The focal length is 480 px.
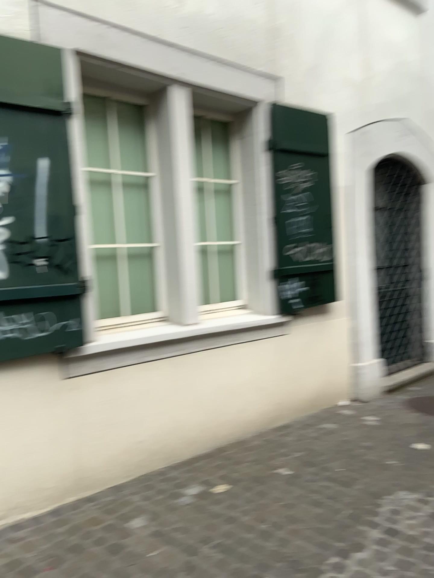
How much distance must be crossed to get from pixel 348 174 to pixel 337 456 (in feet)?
8.38

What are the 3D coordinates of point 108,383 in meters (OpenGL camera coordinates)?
(-0.65, -0.61, -2.93)

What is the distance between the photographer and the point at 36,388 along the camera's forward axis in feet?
8.62

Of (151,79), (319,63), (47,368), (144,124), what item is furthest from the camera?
(319,63)

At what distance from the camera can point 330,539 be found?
2322 millimetres

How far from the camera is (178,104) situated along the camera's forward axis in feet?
10.9

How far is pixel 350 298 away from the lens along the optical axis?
181 inches

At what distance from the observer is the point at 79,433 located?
110 inches

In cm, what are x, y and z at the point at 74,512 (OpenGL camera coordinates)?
(-76, -123, -258)

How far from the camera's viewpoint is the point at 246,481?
9.66 ft

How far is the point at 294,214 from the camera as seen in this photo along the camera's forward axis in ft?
12.9

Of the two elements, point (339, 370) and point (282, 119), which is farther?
point (339, 370)

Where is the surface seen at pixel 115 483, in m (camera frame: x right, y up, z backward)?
(-0.61, -1.21, -2.92)

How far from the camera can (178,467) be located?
10.3ft

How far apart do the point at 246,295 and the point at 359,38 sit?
2.68 m

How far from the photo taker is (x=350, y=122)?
4492mm

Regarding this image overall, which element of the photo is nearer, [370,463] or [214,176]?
[370,463]

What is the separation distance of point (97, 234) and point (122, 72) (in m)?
1.05

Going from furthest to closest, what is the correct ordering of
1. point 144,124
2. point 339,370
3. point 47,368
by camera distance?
point 339,370 > point 144,124 > point 47,368

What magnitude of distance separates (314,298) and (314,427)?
1.06 m

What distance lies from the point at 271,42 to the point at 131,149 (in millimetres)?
1456

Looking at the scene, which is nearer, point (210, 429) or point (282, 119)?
point (210, 429)

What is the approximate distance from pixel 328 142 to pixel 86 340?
282cm
